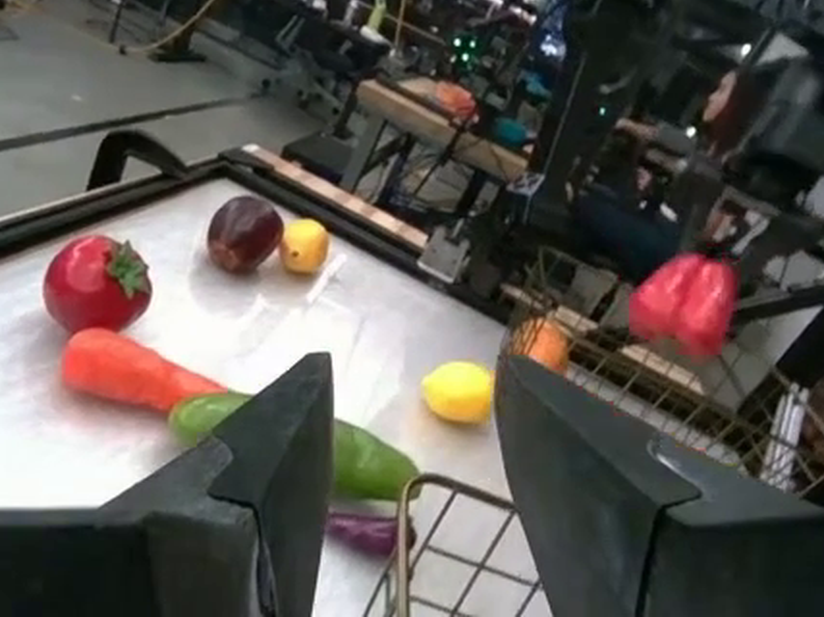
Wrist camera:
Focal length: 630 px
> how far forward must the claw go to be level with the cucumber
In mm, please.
226 mm
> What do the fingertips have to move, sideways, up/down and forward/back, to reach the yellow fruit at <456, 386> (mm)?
72 mm right, 214 mm down, 370 mm forward
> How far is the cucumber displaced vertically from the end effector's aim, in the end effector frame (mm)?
191 mm down
